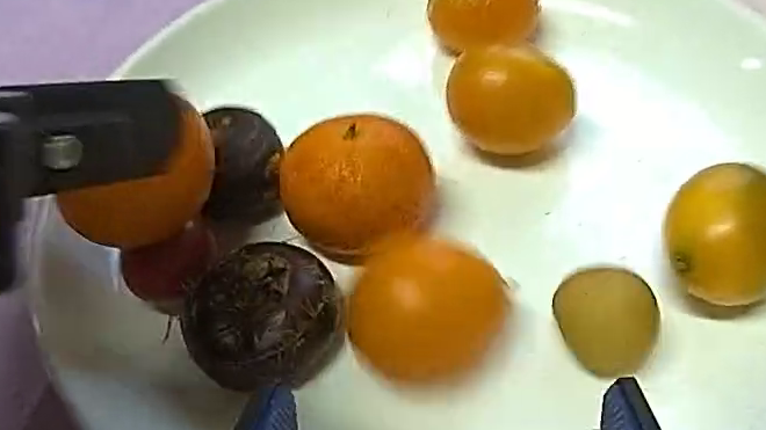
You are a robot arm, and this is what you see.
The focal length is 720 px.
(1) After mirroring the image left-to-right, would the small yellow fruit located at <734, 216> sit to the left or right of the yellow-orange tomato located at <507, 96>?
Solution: left
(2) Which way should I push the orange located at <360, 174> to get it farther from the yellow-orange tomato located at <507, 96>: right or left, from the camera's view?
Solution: left
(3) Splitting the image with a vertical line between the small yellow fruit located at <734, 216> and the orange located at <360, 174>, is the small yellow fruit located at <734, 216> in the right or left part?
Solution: right
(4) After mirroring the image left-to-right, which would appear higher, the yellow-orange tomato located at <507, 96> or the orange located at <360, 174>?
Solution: the yellow-orange tomato
